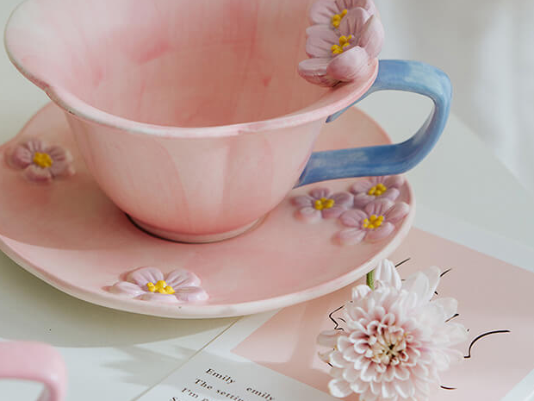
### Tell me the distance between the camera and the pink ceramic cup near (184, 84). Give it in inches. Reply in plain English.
The image puts the pink ceramic cup near (184, 84) at a depth of 22 inches.

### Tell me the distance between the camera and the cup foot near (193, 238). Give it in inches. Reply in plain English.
The distance from the camera to the cup foot near (193, 238) is 20 inches.

